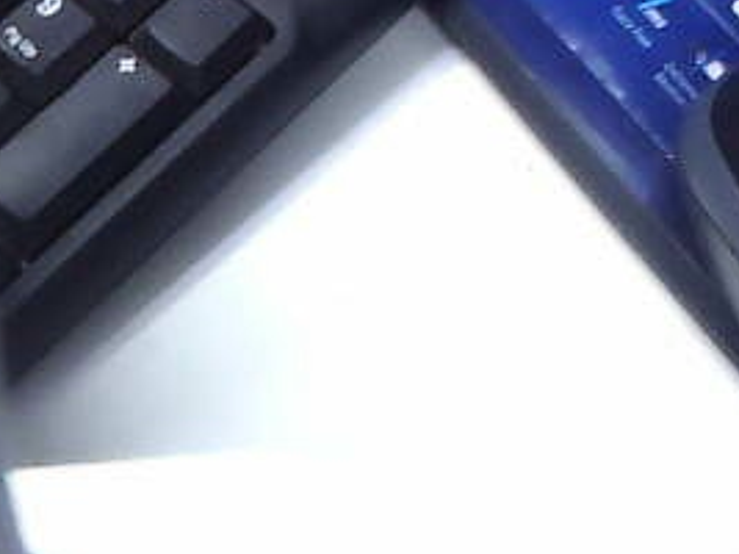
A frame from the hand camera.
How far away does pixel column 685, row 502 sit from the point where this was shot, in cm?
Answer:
21.4 centimeters.
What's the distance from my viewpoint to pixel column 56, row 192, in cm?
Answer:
20.9 centimeters.
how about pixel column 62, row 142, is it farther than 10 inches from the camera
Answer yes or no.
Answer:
No.
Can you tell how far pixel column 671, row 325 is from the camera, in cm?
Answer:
22.8 centimeters.
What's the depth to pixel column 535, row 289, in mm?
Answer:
231 millimeters.
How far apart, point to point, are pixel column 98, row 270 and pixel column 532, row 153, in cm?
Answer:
8.7 centimeters.
